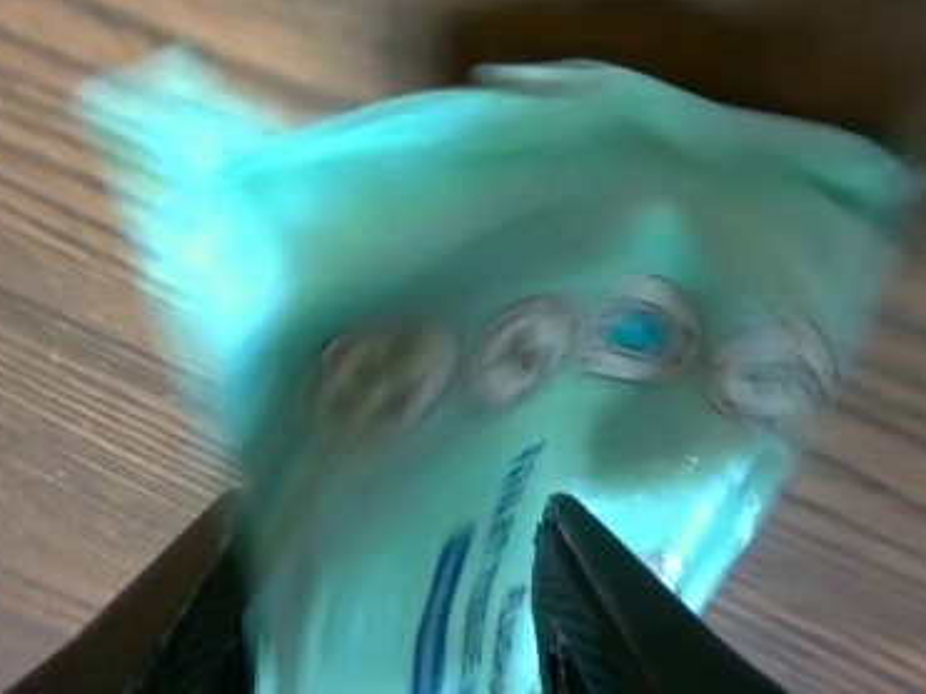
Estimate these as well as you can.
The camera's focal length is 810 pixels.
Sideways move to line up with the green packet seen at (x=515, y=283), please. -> 1.5 centimetres to the right.
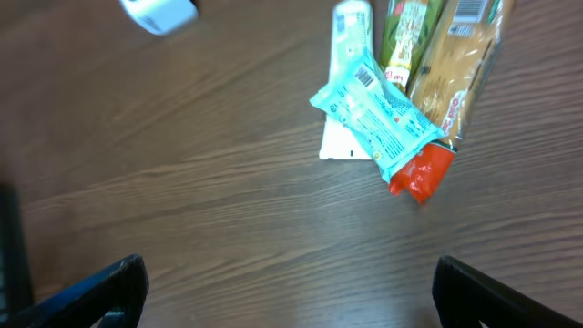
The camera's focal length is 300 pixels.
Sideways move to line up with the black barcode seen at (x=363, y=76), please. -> 7.7 centimetres to the right.
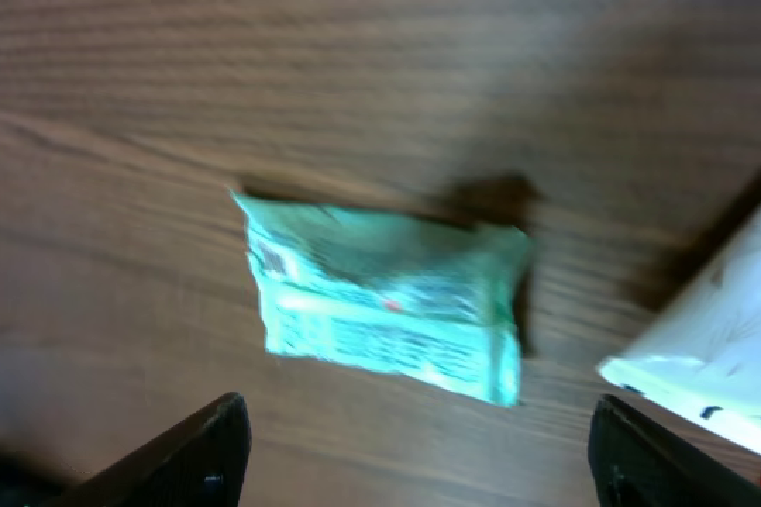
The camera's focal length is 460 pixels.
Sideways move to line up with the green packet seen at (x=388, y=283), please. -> 1.1 centimetres to the left.
